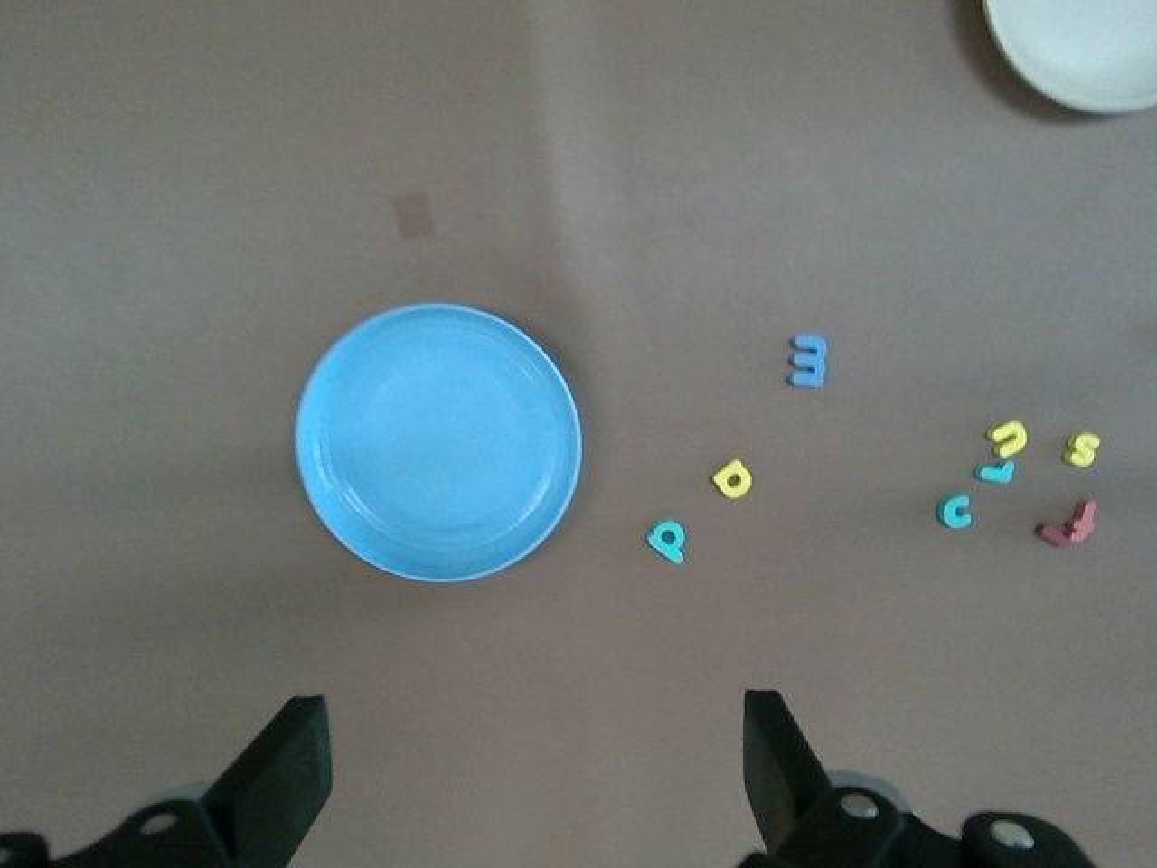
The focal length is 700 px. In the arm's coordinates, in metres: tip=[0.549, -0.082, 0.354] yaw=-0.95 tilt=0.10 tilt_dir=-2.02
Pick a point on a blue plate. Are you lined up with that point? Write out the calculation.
Blue plate: at (440, 434)
Where the gripper would land: (546, 443)
Offset right in the image ≈ -0.077 m
Offset up in the image ≈ 0.007 m
Image right, in the arm's axes = (cos(yaw), sin(yaw)) = (cos(-0.95), sin(-0.95)) = (0.582, -0.813)
Image up, in the arm's axes = (-sin(yaw), cos(yaw)) = (0.813, 0.582)
Move = offset right * image right + offset up * image up = -0.077 * (0.582, -0.813) + 0.007 * (0.813, 0.582) = (-0.039, 0.067) m
Goal = tip + move = (0.549, -0.082) + (-0.039, 0.067) = (0.510, -0.015) m
Distance to move = sqrt((-0.039)^2 + 0.067^2) = 0.078 m
Lined up (within 0.02 m)? 0.078 >= 0.02, so no
